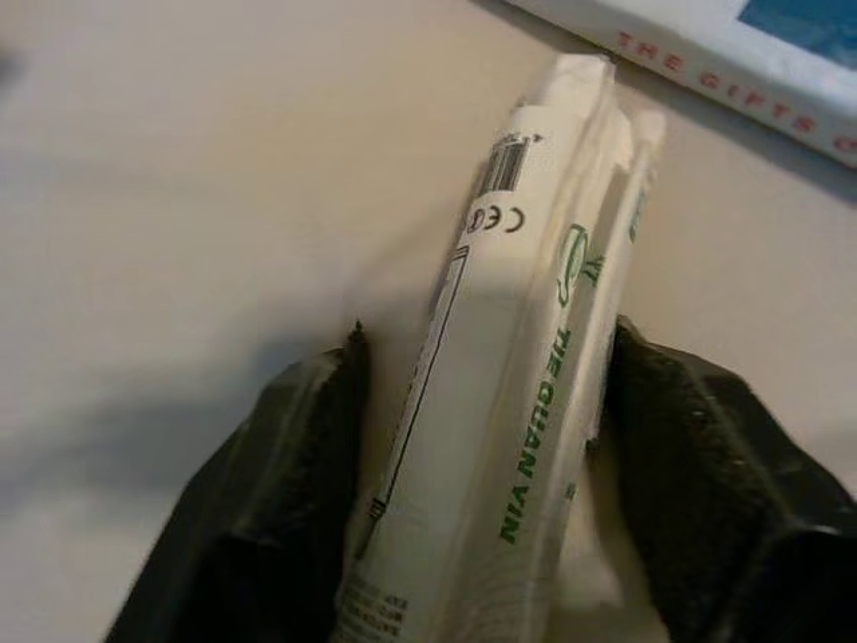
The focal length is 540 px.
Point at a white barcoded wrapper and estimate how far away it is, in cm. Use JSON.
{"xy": [457, 555], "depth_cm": 7.3}
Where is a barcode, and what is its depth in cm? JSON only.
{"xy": [501, 174], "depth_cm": 9.5}
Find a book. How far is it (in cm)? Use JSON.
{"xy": [771, 59], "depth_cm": 9.9}
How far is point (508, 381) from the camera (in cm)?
8.0
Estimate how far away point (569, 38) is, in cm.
12.2
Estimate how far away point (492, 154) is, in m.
0.100
